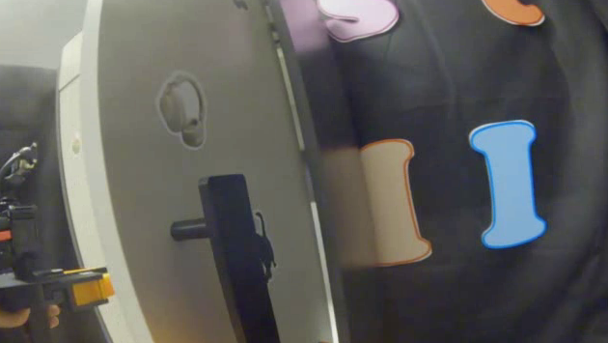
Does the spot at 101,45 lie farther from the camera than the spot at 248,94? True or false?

False.

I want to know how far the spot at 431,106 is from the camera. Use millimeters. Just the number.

534

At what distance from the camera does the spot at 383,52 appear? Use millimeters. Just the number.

564

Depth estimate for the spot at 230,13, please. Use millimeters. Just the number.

245

